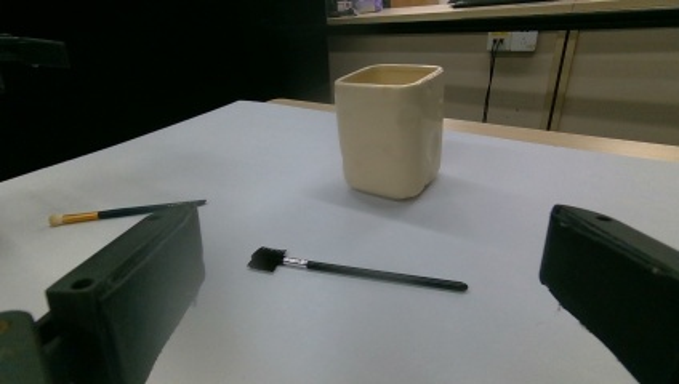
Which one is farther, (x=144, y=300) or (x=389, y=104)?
(x=389, y=104)

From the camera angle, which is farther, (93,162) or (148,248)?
(93,162)

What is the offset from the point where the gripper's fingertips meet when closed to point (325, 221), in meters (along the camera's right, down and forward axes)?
(-0.021, 0.022, 0.203)

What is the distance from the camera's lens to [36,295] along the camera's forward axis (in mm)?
268

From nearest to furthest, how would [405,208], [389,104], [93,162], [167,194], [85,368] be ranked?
[85,368] → [389,104] → [405,208] → [167,194] → [93,162]

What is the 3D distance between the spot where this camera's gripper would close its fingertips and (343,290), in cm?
14.3

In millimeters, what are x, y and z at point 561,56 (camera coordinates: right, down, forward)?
(798, -481, 1239)

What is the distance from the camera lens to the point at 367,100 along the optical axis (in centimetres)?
29.0

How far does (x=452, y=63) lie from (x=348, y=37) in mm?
518

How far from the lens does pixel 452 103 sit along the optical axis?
1.519 meters

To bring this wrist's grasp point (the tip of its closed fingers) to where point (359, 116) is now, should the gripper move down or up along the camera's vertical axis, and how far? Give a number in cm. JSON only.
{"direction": "up", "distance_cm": 7.1}

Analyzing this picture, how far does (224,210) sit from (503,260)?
25.6 centimetres

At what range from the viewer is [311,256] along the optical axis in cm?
27.5

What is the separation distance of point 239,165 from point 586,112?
4.441 ft

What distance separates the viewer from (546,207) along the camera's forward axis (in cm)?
29.9

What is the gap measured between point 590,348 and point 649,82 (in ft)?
4.486

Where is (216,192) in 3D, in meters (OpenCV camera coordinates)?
(-0.136, 0.002, 0.387)

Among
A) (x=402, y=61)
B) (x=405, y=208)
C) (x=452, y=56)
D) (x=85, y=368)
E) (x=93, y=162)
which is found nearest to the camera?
(x=85, y=368)

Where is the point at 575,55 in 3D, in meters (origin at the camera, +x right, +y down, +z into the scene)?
(0.835, -0.478, 1.217)

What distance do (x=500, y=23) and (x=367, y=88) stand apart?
92.7cm

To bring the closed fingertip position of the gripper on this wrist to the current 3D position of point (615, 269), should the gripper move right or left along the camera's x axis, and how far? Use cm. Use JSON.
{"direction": "right", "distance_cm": 4.1}

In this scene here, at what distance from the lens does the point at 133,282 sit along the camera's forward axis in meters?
0.062

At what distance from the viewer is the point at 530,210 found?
297mm

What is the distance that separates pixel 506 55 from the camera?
1.323 m

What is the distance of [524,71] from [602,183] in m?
1.185

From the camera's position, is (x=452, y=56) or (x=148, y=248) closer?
(x=148, y=248)

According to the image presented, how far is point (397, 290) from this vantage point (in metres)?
0.235
